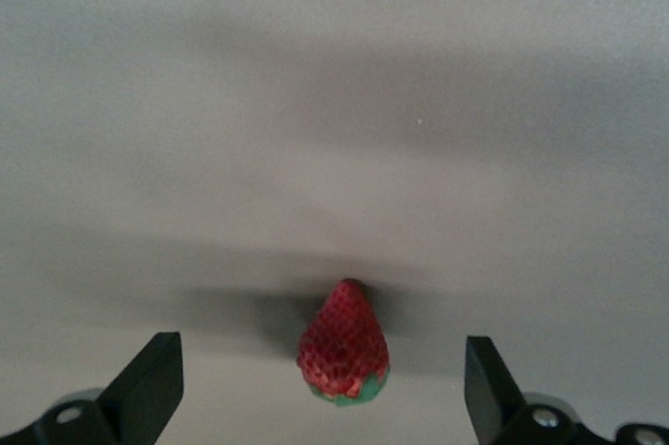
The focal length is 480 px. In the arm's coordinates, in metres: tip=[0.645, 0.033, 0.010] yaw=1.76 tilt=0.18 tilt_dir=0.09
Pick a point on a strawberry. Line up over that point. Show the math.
Strawberry: at (343, 347)
Spot straight below the gripper: (328, 344)
Error right in the picture ≈ 0.006 m
Error up in the picture ≈ 0.006 m
Picture right, in the arm's axes = (cos(yaw), sin(yaw)) = (cos(1.76), sin(1.76)) = (-0.188, 0.982)
Picture up, in the arm's axes = (-sin(yaw), cos(yaw)) = (-0.982, -0.188)
Move = error right × picture right + error up × picture up = 0.006 × (-0.188, 0.982) + 0.006 × (-0.982, -0.188) = (-0.007, 0.005) m
Target = tip + move = (0.645, 0.033) + (-0.007, 0.005) = (0.638, 0.038) m
Length of the move = √((-0.007)² + 0.005²) = 0.009 m
Already lined up (within 0.02 m)? 0.009 < 0.02, so yes
